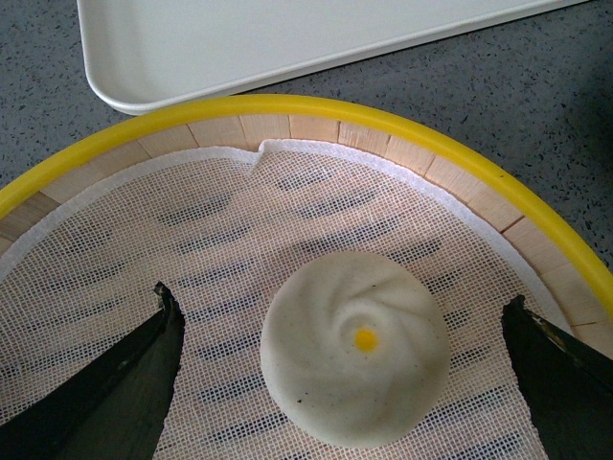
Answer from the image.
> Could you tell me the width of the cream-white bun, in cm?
about 5.2 cm
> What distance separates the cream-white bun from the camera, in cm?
about 9.9 cm
